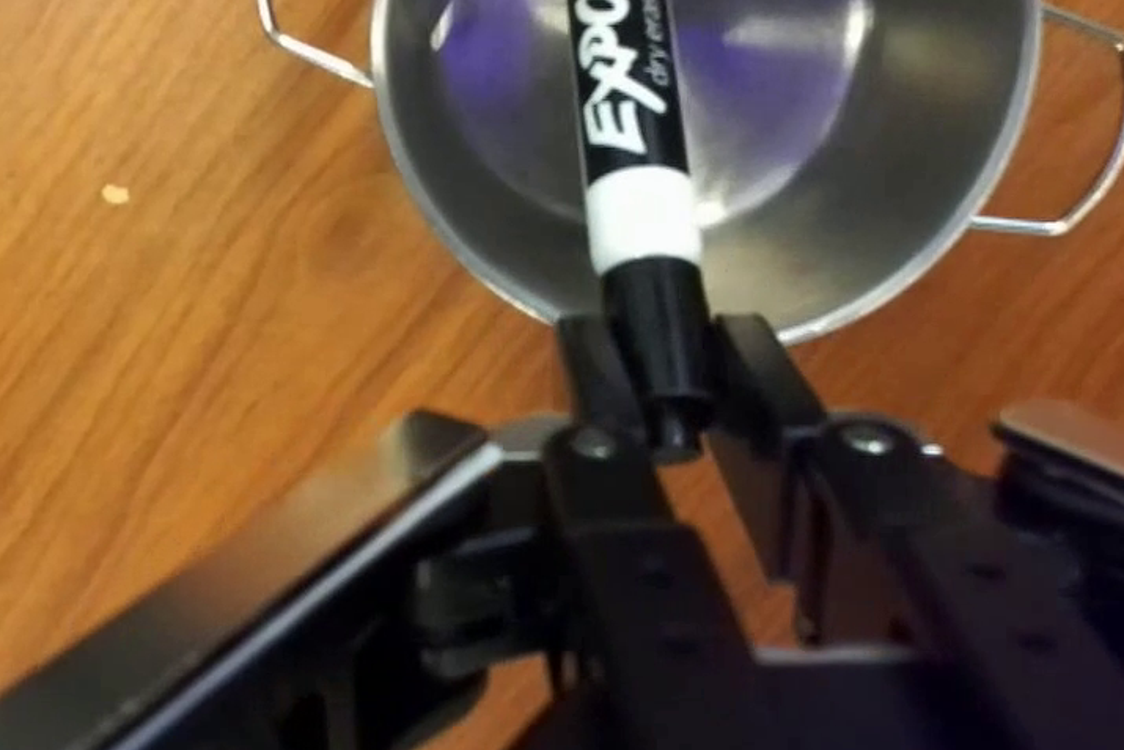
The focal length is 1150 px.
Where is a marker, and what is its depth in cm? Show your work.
Pixel: (642, 219)
Edge pixels: (579, 131), (681, 118)
Apparent span = √((681 − 579)² + (131 − 118)²) = 103 px
Real span ≈ 1.5 cm
Depth = focal length × real span / apparent span = 1150 × 1.5 / 103 = 16.7 cm
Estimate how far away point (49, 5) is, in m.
0.239
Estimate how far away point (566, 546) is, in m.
0.108
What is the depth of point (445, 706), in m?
0.121
